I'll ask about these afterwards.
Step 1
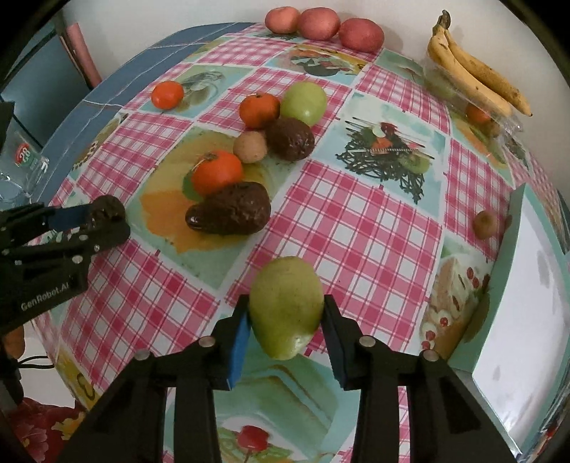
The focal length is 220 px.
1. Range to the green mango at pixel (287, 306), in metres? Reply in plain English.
0.095 metres or so.
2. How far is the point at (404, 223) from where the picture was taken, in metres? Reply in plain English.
Approximately 0.144 metres.
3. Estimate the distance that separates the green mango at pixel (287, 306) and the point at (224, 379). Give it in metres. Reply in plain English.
I get 0.043 metres.
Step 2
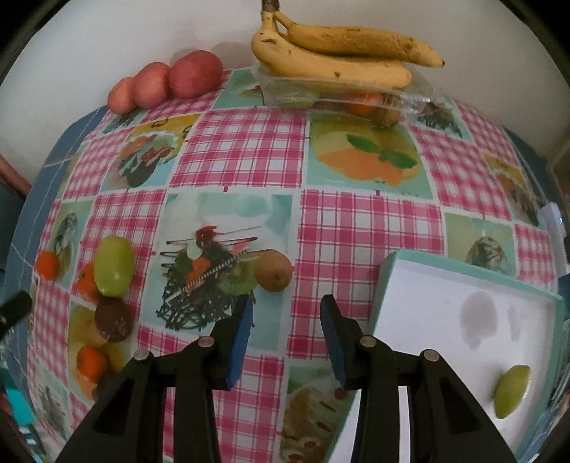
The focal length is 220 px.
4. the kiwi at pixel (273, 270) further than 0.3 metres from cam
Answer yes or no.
No
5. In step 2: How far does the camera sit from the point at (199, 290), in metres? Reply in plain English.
Roughly 0.150 metres from the viewpoint.
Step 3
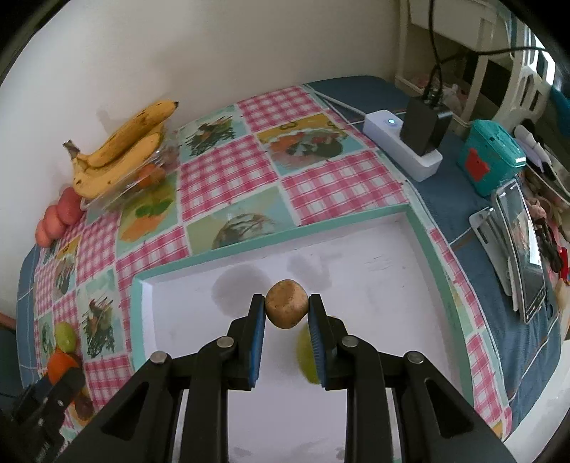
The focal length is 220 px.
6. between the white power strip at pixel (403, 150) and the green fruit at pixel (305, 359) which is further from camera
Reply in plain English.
It's the white power strip.
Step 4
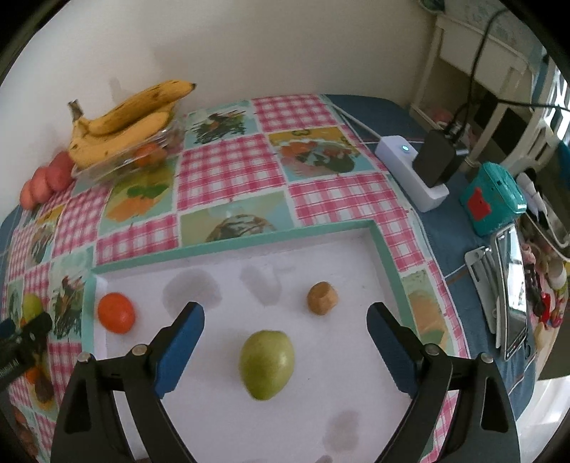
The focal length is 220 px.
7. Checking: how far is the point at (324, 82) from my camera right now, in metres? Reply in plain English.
The depth is 0.339 metres.
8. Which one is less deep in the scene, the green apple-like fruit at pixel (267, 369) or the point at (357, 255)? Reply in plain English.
The green apple-like fruit at pixel (267, 369) is in front.
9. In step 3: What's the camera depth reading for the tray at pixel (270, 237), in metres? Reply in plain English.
Roughly 0.196 metres from the viewpoint.
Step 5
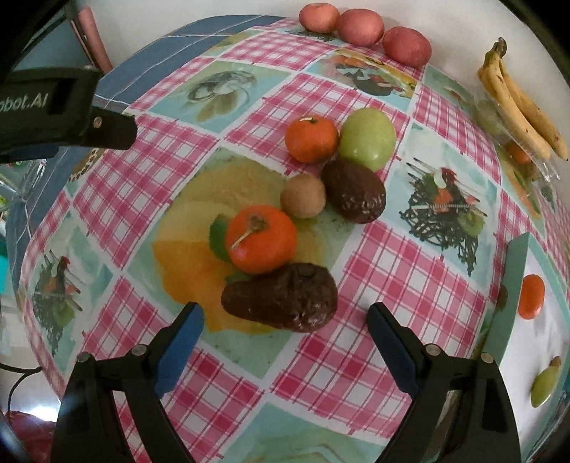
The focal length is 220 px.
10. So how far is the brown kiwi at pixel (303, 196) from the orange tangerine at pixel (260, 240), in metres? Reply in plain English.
About 0.035 metres, straight-line.
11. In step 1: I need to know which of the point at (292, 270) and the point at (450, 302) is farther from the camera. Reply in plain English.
It would be the point at (450, 302).
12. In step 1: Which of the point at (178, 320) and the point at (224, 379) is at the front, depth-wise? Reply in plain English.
I'd say the point at (224, 379).
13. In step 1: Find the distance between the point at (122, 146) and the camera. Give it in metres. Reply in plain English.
Looks like 0.176 metres.
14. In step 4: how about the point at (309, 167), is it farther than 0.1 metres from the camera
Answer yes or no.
Yes
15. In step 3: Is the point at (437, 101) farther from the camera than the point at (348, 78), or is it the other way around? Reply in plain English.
The point at (348, 78) is further.
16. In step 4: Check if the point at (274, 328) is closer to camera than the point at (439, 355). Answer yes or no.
No
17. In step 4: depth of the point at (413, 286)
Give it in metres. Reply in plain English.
0.188 metres or so.
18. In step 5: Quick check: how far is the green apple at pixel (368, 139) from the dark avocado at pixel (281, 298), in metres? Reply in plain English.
~0.102 metres
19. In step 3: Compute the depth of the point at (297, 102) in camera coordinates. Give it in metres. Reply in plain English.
0.317 metres or so.
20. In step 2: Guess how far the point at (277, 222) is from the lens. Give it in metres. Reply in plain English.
That's 0.161 metres.
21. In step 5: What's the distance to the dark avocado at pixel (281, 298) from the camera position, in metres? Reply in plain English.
0.092 metres.
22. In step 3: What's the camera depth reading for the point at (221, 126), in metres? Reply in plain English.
Roughly 0.321 metres.
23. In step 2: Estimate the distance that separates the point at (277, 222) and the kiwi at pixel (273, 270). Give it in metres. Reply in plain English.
About 0.041 metres.
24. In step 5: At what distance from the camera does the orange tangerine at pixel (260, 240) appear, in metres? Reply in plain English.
About 0.097 metres from the camera.
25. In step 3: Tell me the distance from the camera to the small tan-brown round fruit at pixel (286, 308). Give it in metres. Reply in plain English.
0.107 metres or so.
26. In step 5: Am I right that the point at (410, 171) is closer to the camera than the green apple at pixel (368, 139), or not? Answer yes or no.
No
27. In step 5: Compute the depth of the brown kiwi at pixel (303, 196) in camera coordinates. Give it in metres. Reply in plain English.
0.113 metres from the camera.
